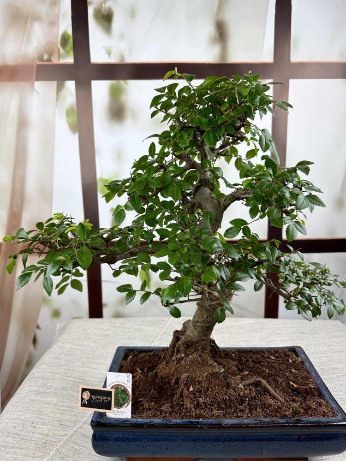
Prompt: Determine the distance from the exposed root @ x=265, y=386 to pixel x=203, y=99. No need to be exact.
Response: 43 cm

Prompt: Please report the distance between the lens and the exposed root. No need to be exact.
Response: 95 cm

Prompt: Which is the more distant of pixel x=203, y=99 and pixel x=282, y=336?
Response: pixel x=282, y=336

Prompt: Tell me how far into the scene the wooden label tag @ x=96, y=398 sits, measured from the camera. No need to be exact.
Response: 90 cm

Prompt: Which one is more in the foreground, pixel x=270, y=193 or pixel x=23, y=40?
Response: pixel x=270, y=193

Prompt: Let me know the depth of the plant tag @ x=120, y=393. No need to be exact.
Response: 92 cm

